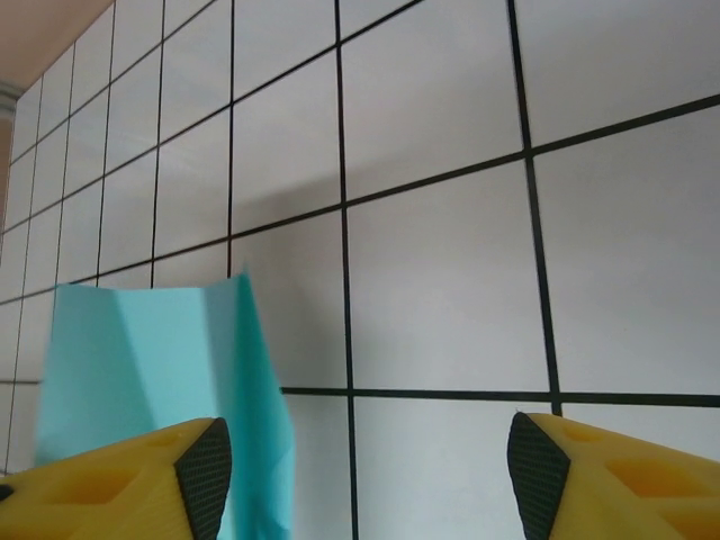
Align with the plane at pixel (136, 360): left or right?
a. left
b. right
a.
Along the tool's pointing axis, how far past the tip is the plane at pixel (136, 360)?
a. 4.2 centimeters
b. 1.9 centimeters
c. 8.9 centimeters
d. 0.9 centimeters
c.
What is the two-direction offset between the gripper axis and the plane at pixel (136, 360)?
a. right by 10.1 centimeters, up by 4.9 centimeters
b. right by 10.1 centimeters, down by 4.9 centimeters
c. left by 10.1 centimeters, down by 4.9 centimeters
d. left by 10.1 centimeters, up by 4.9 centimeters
c.
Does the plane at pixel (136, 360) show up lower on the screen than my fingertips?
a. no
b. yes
a.
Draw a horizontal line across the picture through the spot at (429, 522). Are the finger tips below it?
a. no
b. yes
a.
